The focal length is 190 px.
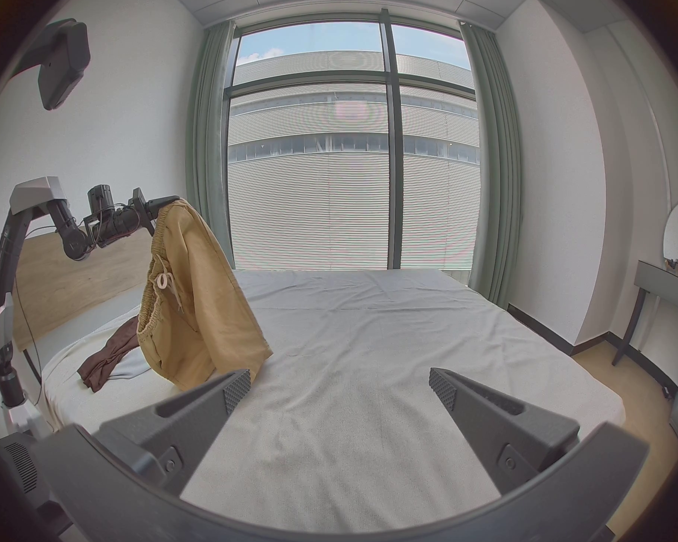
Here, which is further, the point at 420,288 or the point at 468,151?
the point at 468,151

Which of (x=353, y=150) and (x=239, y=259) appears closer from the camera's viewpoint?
(x=353, y=150)

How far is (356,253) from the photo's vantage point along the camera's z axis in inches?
62.69

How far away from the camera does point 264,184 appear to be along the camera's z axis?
1.460m

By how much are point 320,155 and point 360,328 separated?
1371 mm

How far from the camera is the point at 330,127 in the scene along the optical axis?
1.353 metres

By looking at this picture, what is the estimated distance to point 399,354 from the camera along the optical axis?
52.3 centimetres

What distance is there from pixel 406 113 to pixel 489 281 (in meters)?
1.531

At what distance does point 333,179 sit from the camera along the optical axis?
1455 mm

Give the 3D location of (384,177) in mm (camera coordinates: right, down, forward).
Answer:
(364, -760, 1453)

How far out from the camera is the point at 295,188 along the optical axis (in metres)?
1.469

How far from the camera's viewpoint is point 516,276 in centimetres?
127.0

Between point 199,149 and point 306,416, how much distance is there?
6.115 ft

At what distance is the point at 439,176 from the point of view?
1.336m

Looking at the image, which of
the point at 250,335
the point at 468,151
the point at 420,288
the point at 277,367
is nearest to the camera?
the point at 250,335

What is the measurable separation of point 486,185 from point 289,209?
1.596 m

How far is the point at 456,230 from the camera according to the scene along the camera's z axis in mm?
1427

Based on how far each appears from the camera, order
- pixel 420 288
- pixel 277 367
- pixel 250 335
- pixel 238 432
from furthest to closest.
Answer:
pixel 420 288
pixel 277 367
pixel 250 335
pixel 238 432

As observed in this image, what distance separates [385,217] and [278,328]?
123.2 centimetres

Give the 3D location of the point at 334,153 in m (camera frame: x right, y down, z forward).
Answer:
(-0.036, -0.942, 1.406)

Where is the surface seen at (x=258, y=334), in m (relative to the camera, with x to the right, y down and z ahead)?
(-0.201, 0.158, 0.447)

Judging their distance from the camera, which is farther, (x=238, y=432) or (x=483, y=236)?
(x=483, y=236)

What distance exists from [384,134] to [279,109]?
914 mm
